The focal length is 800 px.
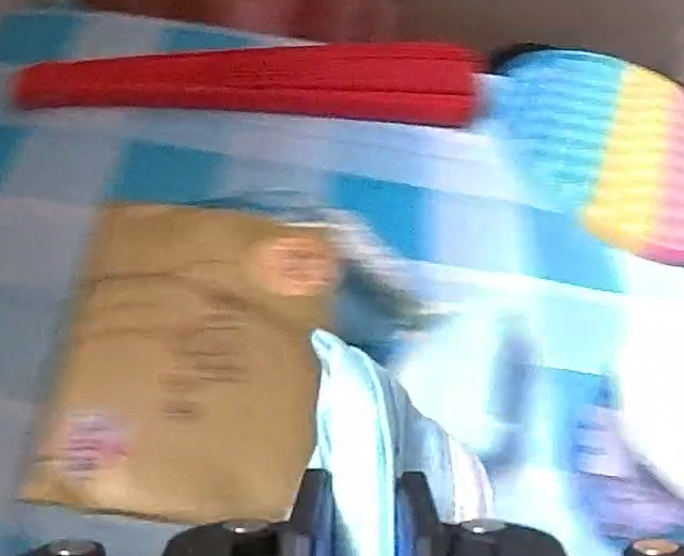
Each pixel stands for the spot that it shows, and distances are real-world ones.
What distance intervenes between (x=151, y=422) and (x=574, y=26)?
1.157m

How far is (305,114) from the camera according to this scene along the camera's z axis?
1.515 feet

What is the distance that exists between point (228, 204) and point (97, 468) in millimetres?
196

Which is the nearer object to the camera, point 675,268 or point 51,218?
point 51,218

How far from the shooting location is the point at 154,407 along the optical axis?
24.8 centimetres

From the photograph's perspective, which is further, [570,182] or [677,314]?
[570,182]

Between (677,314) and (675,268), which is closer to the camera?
(677,314)

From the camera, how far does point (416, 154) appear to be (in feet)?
1.505

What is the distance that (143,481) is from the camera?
231mm

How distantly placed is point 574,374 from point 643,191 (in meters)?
0.154

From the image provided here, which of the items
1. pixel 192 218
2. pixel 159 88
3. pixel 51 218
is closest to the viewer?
pixel 192 218

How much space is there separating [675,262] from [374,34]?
48.5cm

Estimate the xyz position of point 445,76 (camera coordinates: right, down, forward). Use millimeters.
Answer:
(63, -124, 478)

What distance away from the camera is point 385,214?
1.377ft

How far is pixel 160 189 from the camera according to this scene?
40.0 cm

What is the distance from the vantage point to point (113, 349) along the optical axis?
26.0 centimetres

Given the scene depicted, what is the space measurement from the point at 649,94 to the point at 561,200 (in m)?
0.164

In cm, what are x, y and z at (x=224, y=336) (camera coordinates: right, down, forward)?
(-4.0, 2.0, 27.1)

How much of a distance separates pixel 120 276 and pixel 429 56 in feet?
0.909

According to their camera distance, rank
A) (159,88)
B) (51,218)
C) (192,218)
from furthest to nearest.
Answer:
(159,88)
(51,218)
(192,218)

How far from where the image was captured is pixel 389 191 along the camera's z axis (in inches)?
17.05

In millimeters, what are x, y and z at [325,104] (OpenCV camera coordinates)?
(-10, -101, 458)

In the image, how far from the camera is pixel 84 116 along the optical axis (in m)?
0.428
